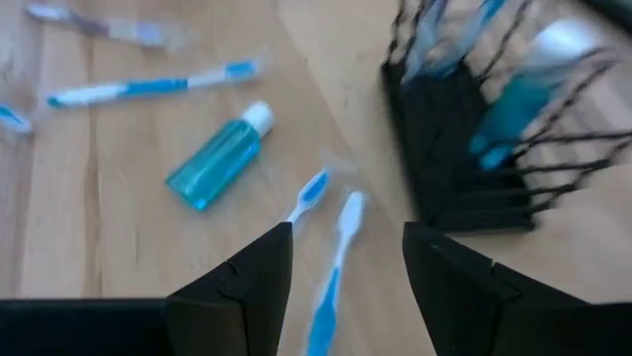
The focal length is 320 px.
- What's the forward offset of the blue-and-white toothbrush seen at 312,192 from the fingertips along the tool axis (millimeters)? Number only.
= 100
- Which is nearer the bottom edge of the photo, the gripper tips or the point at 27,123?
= the gripper tips
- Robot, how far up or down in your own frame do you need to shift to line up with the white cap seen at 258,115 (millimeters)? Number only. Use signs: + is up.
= +17
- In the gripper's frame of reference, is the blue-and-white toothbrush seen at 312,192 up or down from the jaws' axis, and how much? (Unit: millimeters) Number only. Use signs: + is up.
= -27
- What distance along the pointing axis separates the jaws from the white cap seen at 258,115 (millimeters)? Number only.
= 142
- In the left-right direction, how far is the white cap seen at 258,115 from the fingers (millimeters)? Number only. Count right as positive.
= -55
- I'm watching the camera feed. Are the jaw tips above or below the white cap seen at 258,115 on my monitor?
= below
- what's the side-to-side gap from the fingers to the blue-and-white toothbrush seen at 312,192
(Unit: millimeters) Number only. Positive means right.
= -14
